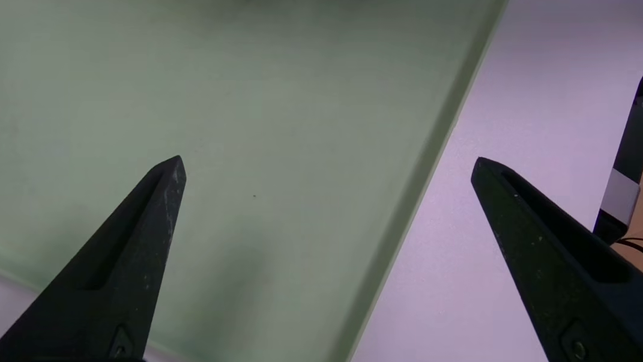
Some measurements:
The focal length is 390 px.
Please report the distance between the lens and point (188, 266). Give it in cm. 20 cm
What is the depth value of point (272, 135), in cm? 23 cm
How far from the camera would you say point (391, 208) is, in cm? 24 cm
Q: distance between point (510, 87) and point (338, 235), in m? 0.17 m
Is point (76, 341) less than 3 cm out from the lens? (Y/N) N
